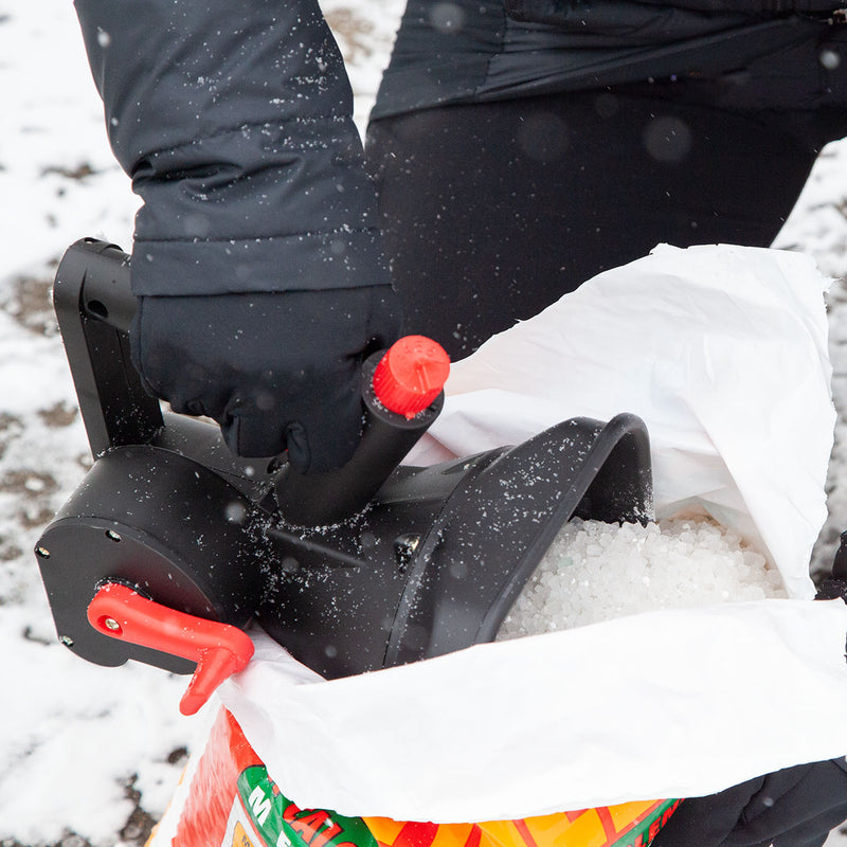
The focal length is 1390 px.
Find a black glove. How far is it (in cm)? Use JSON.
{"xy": [268, 364], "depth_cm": 57.6}
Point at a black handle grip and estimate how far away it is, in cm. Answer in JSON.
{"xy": [102, 344], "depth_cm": 65.0}
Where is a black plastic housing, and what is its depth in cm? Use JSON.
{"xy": [273, 532], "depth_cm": 63.3}
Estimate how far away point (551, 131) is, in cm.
89.4
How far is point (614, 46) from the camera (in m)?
0.86
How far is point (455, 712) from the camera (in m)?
0.55
